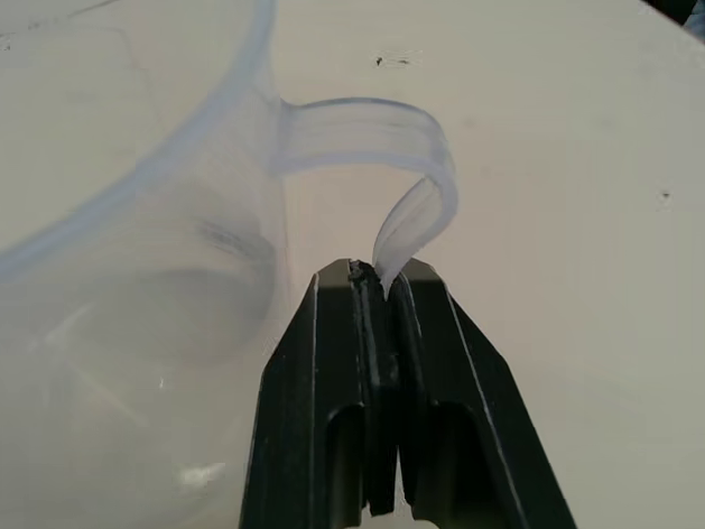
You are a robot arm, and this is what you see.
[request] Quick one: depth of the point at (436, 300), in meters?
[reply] 0.070 meters.
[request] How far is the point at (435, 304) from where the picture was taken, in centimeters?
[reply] 7.0 centimeters.
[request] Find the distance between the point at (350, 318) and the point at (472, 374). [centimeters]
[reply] 1.9 centimeters.
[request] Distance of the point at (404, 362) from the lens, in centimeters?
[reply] 6.5 centimeters.
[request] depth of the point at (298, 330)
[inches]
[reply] 2.7 inches.
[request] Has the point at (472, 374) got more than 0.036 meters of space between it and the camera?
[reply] Yes.
